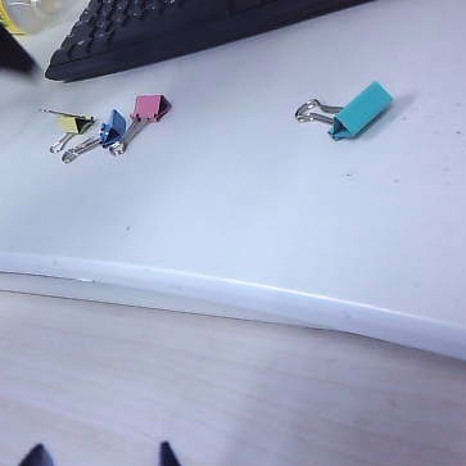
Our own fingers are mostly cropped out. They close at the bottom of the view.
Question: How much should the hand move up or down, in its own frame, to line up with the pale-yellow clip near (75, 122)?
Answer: 75 mm down.

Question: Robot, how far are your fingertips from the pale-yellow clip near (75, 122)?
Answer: 344 mm.

